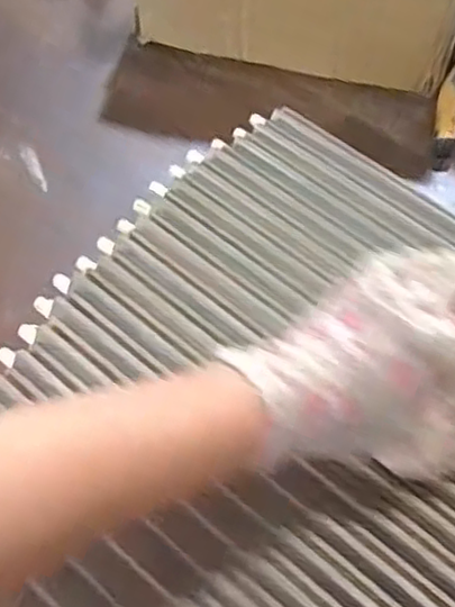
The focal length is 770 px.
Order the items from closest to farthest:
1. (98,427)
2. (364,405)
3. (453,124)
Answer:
(98,427) → (364,405) → (453,124)

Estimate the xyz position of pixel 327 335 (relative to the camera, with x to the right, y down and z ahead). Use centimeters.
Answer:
(5.1, 1.6, 38.8)

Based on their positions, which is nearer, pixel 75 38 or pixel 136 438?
pixel 136 438

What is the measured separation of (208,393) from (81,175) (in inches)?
10.53

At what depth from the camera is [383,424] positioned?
1.207 ft

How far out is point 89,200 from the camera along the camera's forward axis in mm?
542

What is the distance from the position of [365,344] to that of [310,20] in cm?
28.8

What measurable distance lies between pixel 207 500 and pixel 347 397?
0.08 meters

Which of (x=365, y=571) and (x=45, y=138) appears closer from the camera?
(x=365, y=571)

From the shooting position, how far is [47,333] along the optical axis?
436mm

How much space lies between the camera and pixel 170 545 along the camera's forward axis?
37.1 cm

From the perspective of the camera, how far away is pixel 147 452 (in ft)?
1.06

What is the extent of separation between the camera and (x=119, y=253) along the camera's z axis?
458mm

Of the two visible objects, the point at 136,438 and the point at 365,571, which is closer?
the point at 136,438

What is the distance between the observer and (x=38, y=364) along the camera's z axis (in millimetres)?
427

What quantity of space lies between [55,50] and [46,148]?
3.79 inches

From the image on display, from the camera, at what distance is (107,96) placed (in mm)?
581

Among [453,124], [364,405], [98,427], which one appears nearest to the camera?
[98,427]

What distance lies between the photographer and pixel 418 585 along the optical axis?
370mm

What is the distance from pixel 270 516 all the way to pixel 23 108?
36.4cm

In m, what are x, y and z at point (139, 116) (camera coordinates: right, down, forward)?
(-0.067, -0.142, 0.577)

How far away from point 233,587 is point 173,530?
1.51 inches

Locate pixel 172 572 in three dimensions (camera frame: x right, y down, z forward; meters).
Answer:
(-0.025, 0.125, 0.370)
